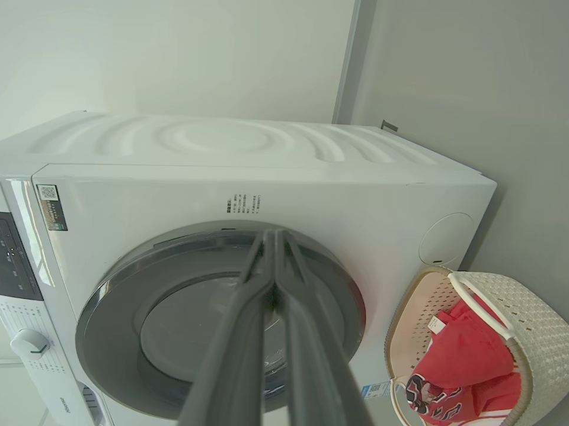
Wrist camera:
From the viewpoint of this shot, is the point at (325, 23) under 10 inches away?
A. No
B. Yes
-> A
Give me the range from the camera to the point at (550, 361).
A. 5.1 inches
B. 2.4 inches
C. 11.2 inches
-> C
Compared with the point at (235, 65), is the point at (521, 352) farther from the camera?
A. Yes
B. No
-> B
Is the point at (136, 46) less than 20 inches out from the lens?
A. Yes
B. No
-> B
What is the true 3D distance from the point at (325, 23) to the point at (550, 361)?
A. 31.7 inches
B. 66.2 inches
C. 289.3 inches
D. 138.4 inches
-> A
